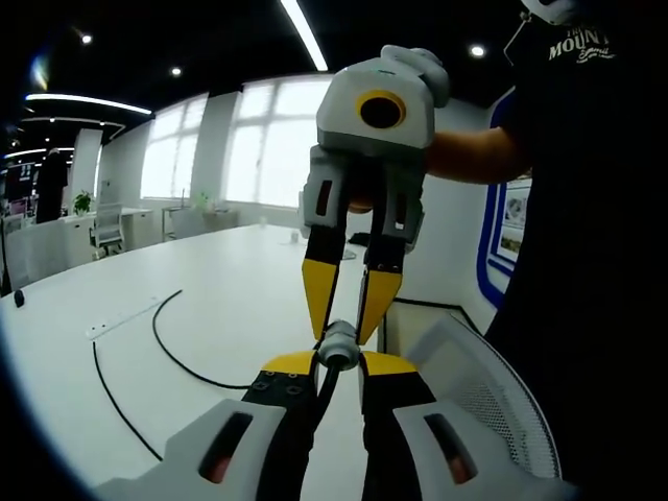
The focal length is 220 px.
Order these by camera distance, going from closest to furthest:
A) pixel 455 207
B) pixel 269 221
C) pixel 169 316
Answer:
pixel 169 316, pixel 455 207, pixel 269 221

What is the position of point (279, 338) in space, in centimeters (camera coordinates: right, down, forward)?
(-12.7, 18.7, 44.5)

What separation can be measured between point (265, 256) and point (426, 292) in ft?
6.494

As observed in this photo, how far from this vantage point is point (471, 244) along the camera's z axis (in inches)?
84.71

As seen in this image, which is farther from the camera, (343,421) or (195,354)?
(195,354)

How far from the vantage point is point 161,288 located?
0.522 metres

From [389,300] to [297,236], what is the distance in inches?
58.81

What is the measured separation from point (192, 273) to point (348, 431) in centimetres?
73.1

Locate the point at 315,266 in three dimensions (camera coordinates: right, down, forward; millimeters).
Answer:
(-13, 8, 133)

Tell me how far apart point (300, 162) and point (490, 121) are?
236.3cm

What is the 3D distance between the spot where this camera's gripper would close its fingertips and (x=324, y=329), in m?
0.022

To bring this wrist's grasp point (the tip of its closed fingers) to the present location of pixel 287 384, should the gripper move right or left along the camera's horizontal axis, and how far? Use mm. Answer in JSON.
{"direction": "left", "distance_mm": 23}

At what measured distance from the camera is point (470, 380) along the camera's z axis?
0.212m

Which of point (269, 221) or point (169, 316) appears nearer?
point (169, 316)

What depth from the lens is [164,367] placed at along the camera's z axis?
262 millimetres

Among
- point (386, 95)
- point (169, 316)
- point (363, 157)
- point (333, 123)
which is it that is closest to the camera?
point (386, 95)

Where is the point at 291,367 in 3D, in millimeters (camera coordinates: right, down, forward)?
(-20, 50, 86)

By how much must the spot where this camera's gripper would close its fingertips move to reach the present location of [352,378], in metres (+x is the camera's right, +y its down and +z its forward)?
(0.023, 0.169, 0.239)

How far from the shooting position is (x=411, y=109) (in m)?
0.099

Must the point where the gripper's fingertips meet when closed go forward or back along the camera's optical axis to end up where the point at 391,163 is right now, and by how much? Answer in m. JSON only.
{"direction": "forward", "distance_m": 0.033}

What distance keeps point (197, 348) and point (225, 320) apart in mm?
122

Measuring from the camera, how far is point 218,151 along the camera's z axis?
8.424 feet

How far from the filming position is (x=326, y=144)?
0.142 metres

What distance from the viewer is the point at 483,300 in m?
1.868

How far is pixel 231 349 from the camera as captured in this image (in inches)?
14.74

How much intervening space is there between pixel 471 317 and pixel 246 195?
10.185 feet

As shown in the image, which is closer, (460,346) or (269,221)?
(460,346)
